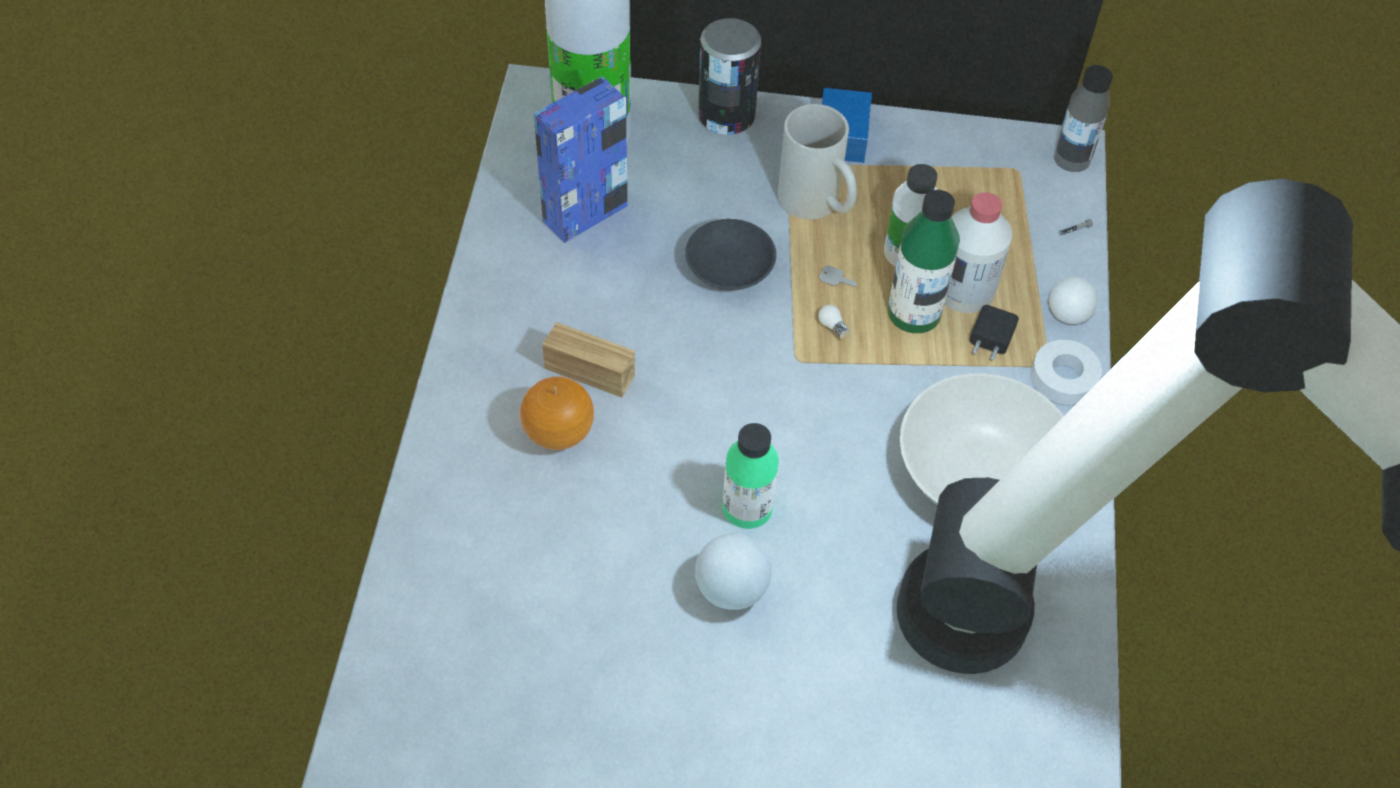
Of the key and the ball located at (733, 571), which sits deeper in the scene? Return JSON.
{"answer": "key"}
the box located at (582, 158) how wide
[m] Return JSON.
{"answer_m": 0.10}
How wide must the gripper open to fit around the ball located at (733, 571)? [m] Return JSON.
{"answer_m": 0.07}
